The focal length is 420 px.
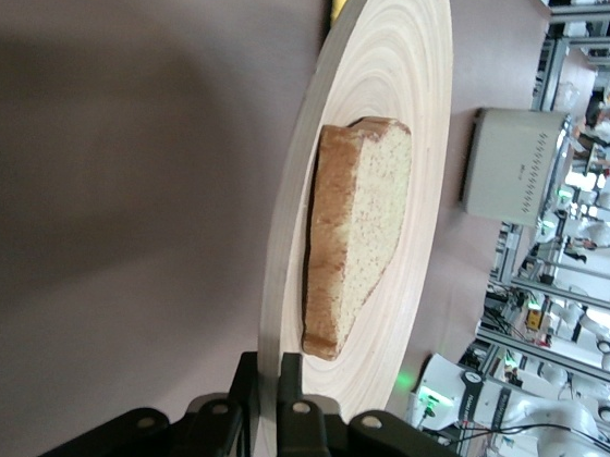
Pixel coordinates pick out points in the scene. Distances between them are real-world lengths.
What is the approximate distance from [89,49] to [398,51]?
17.6cm

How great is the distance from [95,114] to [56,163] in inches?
1.50

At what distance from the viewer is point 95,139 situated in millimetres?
257

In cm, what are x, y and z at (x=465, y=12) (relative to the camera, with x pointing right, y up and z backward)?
(28.4, 38.3, -75.3)

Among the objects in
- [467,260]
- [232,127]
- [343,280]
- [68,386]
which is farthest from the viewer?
[467,260]

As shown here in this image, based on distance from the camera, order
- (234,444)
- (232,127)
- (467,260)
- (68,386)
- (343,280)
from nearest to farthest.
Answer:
1. (234,444)
2. (343,280)
3. (68,386)
4. (232,127)
5. (467,260)

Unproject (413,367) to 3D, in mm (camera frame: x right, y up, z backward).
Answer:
(266, -342, -1036)

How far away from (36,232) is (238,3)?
0.729 ft

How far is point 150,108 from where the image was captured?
0.284 meters

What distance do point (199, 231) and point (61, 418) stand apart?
0.164 meters

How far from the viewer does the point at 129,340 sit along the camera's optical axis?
0.312 metres

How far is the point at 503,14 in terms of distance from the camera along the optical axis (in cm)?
95.9

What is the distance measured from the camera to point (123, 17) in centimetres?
25.5

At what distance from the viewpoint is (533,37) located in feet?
4.207

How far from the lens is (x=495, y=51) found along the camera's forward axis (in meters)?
0.973

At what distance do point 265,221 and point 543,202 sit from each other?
735mm

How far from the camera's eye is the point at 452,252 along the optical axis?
42.57 inches

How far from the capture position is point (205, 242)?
356mm

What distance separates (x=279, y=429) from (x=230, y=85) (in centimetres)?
28.9

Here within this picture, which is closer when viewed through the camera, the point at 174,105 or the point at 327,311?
the point at 327,311

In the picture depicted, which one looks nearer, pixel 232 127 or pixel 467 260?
pixel 232 127

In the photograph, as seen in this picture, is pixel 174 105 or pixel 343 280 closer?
pixel 343 280

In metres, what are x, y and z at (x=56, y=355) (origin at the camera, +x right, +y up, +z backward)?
(-0.161, -0.082, -0.266)
